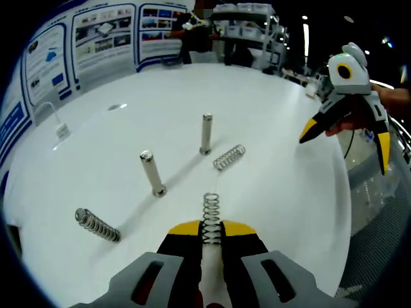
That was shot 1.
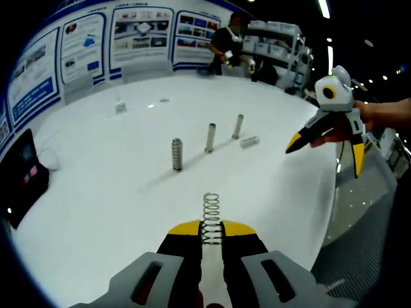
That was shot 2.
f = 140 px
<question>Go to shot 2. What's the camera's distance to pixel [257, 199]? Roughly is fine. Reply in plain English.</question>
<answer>The camera depth at pixel [257, 199] is 7 inches.</answer>
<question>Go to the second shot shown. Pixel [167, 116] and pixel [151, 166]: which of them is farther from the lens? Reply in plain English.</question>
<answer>Of pixel [167, 116] and pixel [151, 166], the one sitting further away is pixel [167, 116].</answer>
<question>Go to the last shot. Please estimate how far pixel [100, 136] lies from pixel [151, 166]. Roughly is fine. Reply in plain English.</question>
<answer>Pixel [100, 136] and pixel [151, 166] sit about 8 inches from each other.</answer>
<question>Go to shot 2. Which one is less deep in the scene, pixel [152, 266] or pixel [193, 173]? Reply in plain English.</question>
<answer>From the camera's viewpoint, the closer of pixel [152, 266] and pixel [193, 173] is pixel [152, 266].</answer>
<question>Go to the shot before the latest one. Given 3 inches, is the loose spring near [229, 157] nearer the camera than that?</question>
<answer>Nope</answer>
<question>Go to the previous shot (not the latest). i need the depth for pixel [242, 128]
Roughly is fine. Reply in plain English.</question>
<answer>By my estimate, pixel [242, 128] is 10 inches from the camera.</answer>
